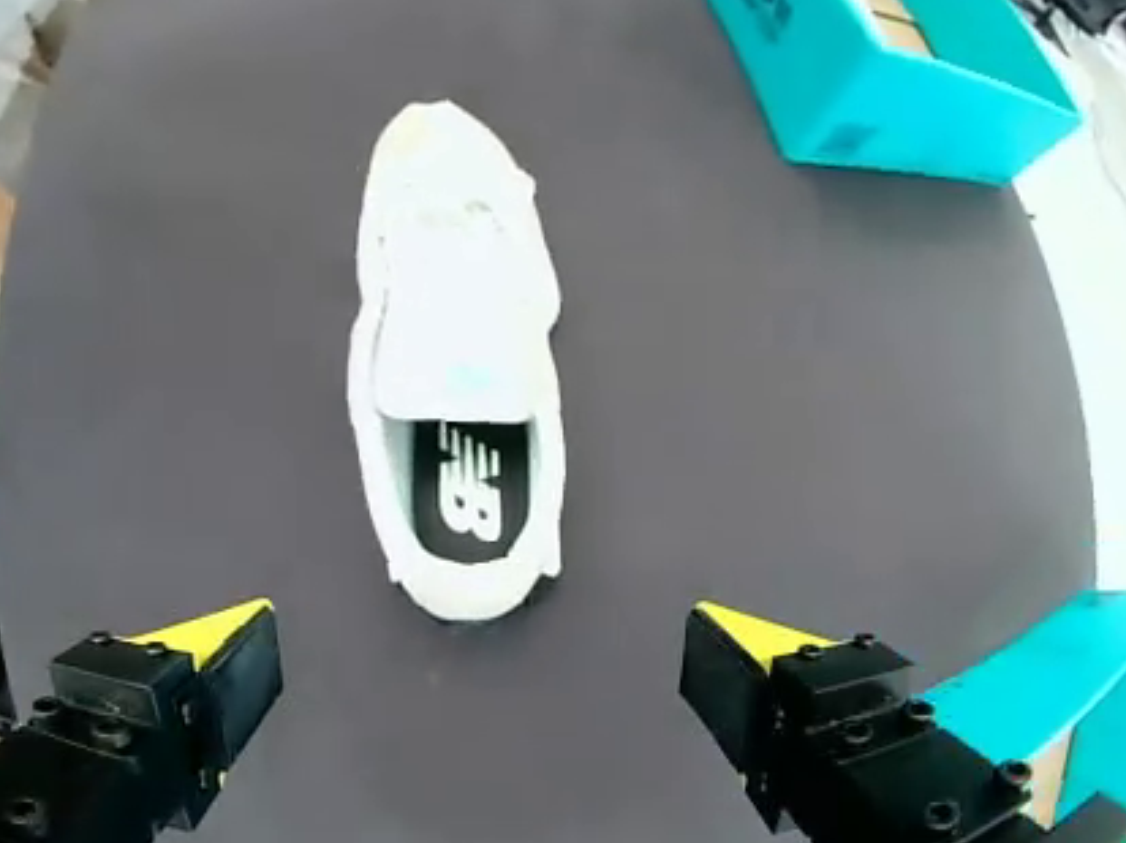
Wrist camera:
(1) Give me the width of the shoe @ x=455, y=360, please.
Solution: 9.1 cm
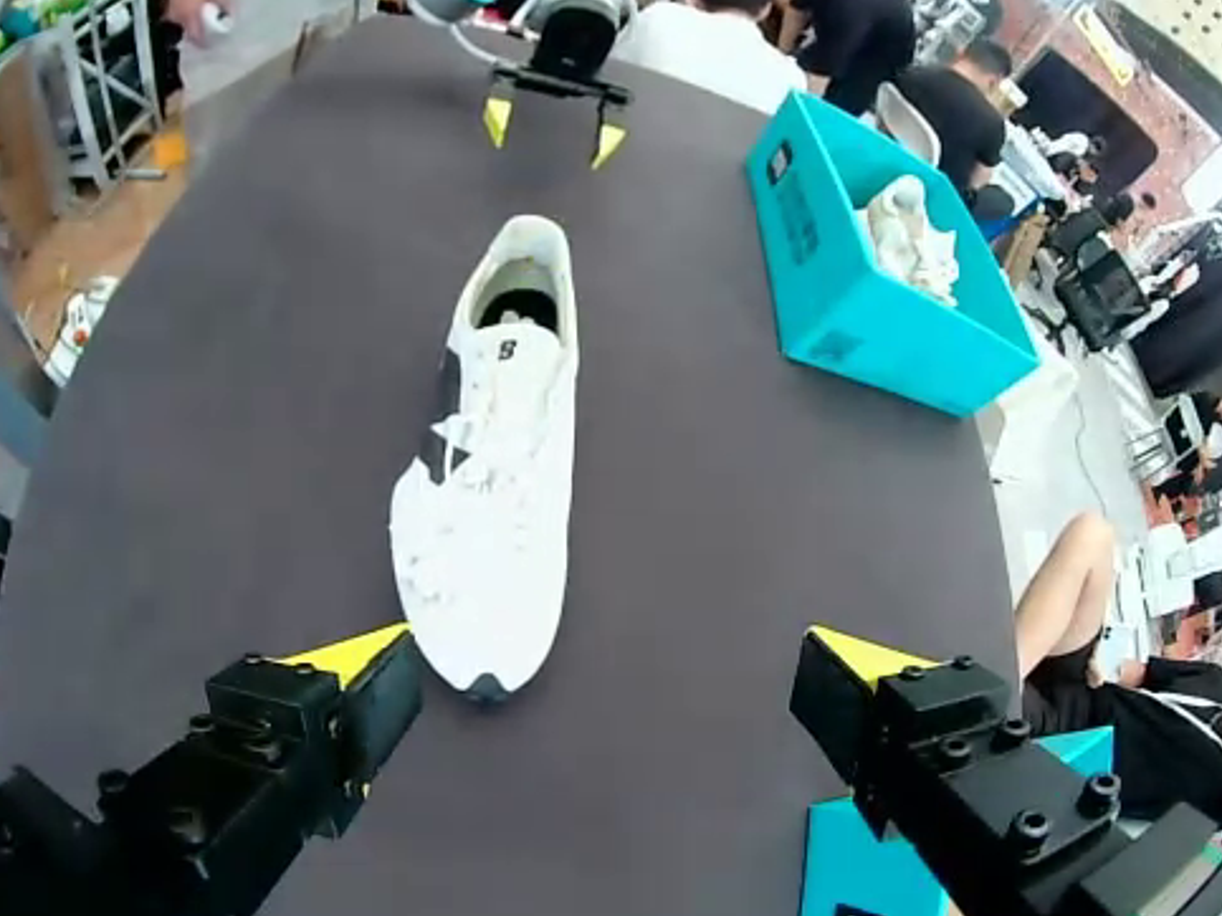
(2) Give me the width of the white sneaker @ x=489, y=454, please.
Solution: 9.0 cm
